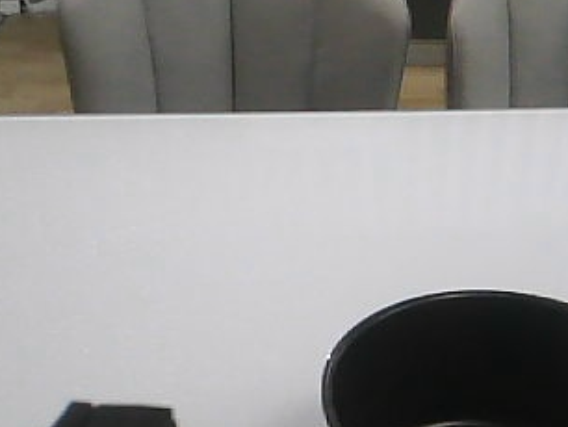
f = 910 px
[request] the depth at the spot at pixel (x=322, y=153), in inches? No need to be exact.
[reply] The spot at pixel (x=322, y=153) sits about 34 in away.
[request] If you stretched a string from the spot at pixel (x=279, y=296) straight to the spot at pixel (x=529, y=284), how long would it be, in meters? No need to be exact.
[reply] roughly 0.18 m
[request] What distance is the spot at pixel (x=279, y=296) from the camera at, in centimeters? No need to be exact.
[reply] Its depth is about 63 cm.
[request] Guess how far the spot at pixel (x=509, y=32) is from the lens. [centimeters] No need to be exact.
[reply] 135 cm, roughly.
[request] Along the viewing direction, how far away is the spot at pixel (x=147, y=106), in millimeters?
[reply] About 1352 mm.
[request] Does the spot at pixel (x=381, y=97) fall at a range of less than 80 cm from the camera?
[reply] no
